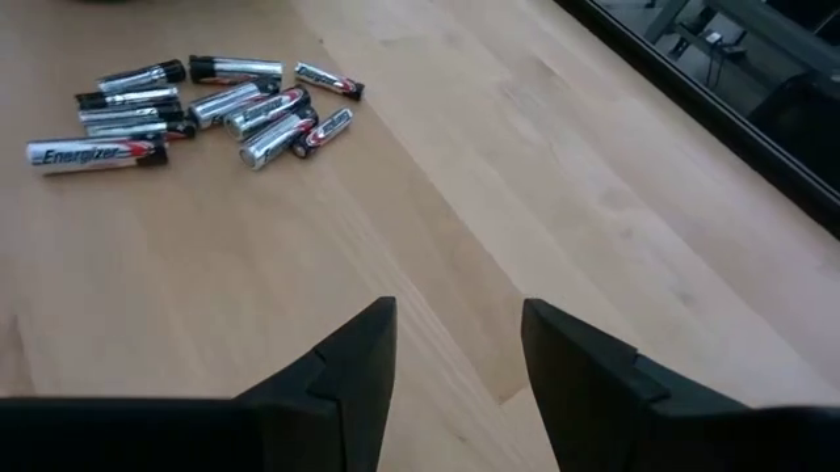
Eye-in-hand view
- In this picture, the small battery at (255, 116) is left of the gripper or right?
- left
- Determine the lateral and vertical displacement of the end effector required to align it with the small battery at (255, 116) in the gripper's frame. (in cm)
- 9.9 cm to the left / 3.7 cm up
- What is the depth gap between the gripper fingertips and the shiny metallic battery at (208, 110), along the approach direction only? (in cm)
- 13.0 cm
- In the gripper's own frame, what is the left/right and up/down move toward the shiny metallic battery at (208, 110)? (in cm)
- 12.1 cm to the left / 4.0 cm up
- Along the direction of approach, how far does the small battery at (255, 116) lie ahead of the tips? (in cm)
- 13.5 cm
